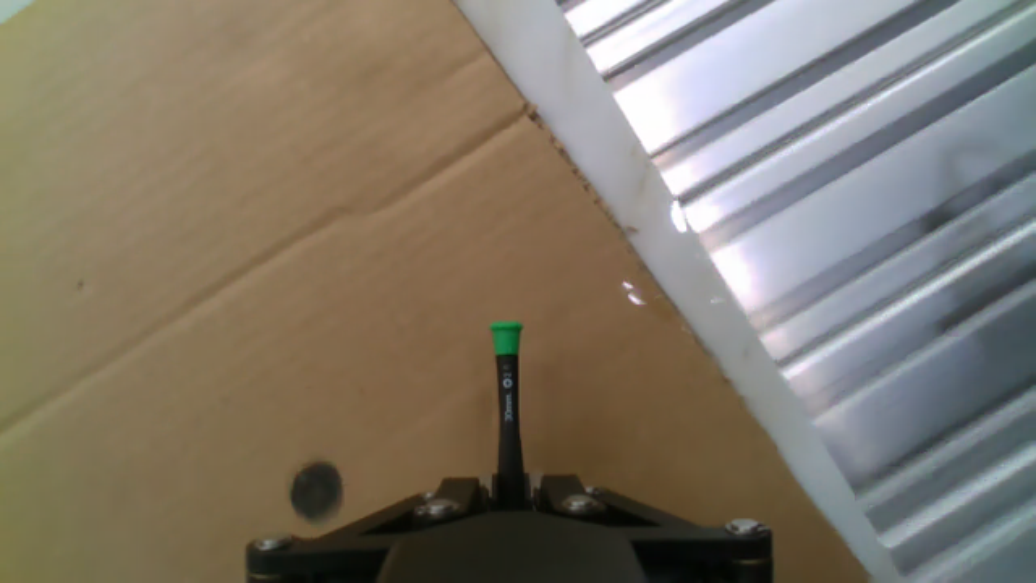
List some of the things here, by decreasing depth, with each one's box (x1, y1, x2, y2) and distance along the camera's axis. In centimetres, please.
corrugated metal panel: [562, 0, 1036, 581], 32.1 cm
brown cardboard sheet: [0, 0, 864, 583], 30.8 cm

